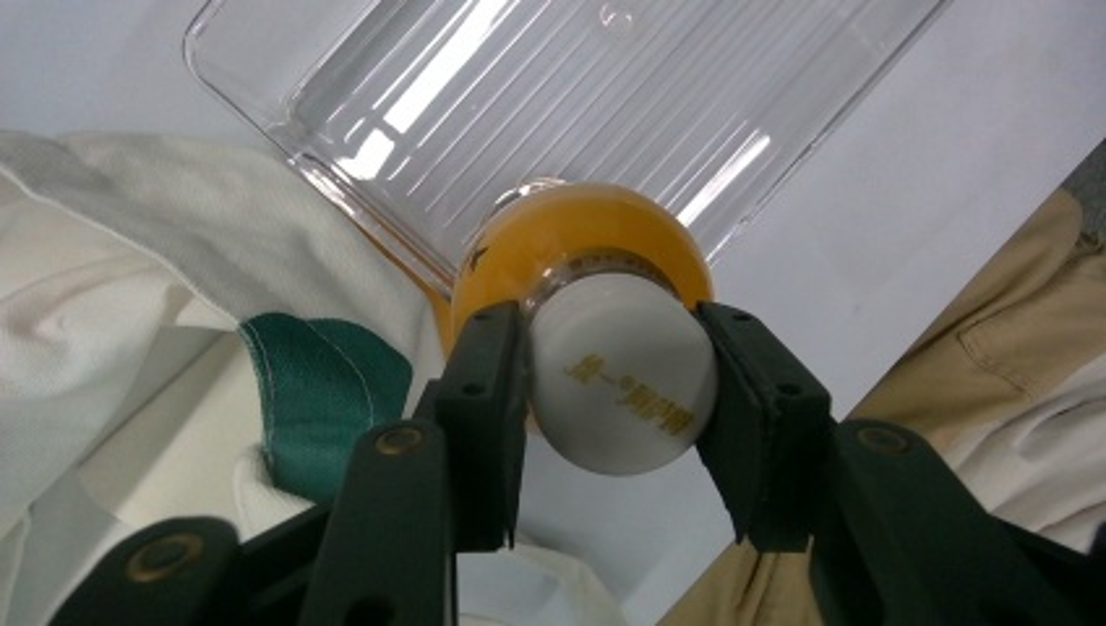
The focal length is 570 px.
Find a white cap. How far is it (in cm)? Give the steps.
Position in the image: (624, 389)
Edges: (623, 275), (623, 473)
Apparent span = 473 - 275 = 198 px
Physical span: about 3.3 cm
Depth = focal length * physical span / apparent span = 570 * 3.3 / 198 = 9.5 cm
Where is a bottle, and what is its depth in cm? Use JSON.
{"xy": [582, 251], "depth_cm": 12.6}
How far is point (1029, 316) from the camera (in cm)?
37.2
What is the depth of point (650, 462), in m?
0.094
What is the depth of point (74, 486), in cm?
23.5
